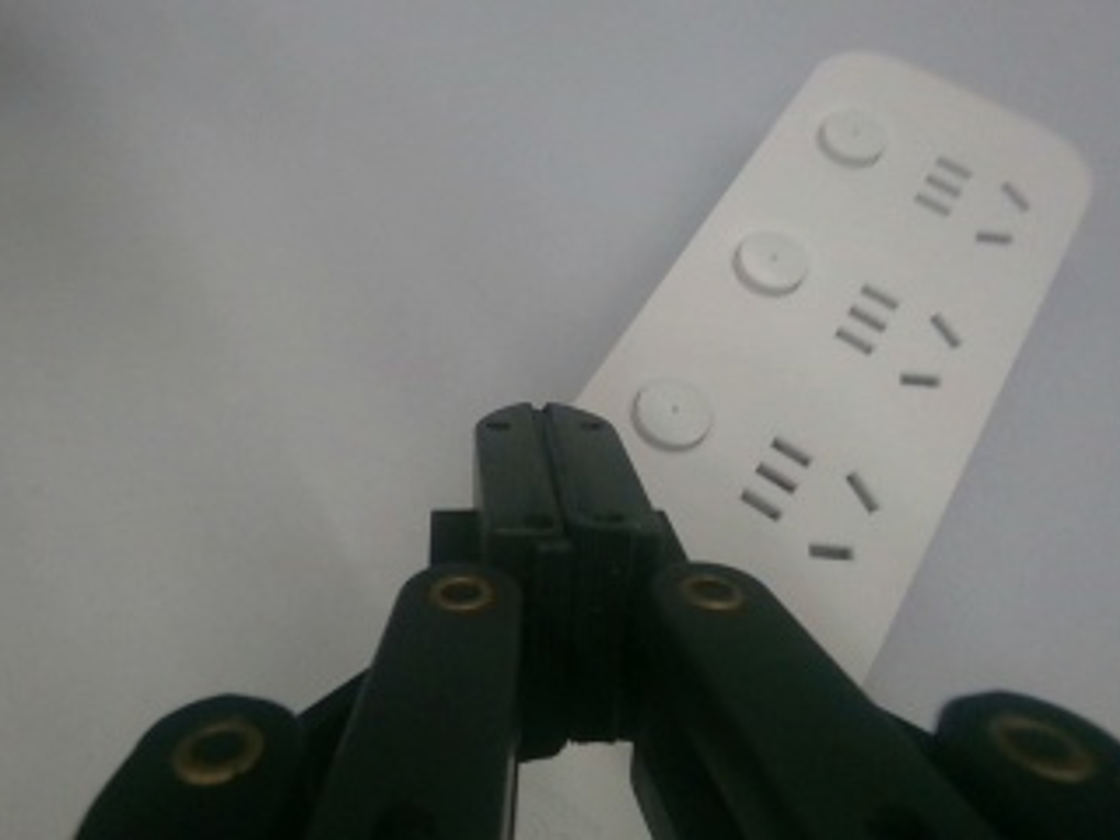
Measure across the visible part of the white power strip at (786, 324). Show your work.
Real span ≈ 6.7 cm
Edges: (672, 270), (985, 419)
Span in the image = √((985 − 672)² + (419 − 270)²) = 347 px
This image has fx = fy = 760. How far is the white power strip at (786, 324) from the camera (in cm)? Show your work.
Depth = focal length × real span / span in the image = 760 × 6.7 / 347 = 14.7 cm
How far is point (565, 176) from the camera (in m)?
0.212
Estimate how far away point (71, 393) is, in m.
0.180
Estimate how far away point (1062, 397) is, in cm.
18.8
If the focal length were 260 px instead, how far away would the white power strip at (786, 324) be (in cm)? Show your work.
Depth = focal length × real span / span in the image = 260 × 6.7 / 347 = 5.0 cm
